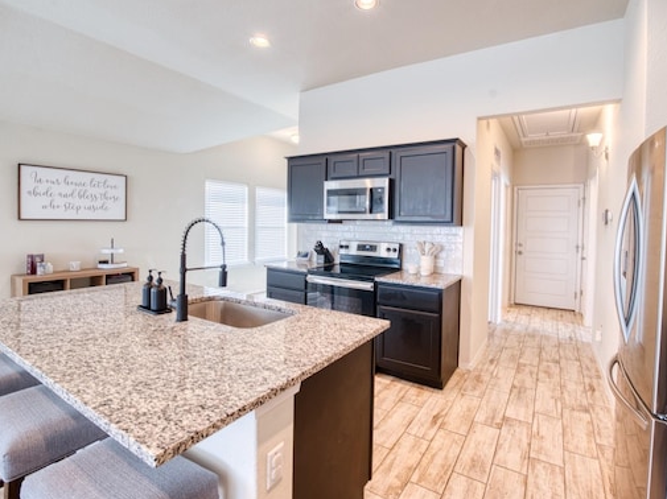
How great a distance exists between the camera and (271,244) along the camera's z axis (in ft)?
23.3

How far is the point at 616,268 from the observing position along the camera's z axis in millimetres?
1662

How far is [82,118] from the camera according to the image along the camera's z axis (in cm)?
377

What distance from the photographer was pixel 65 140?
4040mm

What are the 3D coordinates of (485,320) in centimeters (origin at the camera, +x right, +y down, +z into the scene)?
(166, 76, 390)

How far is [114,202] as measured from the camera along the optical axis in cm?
454

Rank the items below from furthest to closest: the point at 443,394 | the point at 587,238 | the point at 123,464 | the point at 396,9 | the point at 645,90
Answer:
the point at 587,238, the point at 443,394, the point at 396,9, the point at 645,90, the point at 123,464

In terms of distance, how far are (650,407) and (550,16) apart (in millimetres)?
2635

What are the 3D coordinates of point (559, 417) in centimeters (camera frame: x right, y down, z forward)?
(163, 121, 264)

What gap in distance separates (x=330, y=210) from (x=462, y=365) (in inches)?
78.2

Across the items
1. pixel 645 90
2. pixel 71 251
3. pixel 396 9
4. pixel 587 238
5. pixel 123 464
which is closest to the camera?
pixel 123 464

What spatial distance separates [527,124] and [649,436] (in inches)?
162

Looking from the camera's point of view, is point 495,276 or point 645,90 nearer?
point 645,90

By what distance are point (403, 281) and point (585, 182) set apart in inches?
169

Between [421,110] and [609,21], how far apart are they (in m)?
1.50

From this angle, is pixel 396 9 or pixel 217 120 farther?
pixel 217 120

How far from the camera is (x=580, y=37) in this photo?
8.74 feet

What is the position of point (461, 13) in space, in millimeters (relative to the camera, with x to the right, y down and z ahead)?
(941, -1741, 2489)

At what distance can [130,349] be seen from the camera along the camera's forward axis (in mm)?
1273

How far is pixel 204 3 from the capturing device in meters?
2.31

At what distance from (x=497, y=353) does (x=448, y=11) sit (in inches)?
130

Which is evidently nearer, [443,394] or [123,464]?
[123,464]

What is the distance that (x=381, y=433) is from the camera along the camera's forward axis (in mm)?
2432
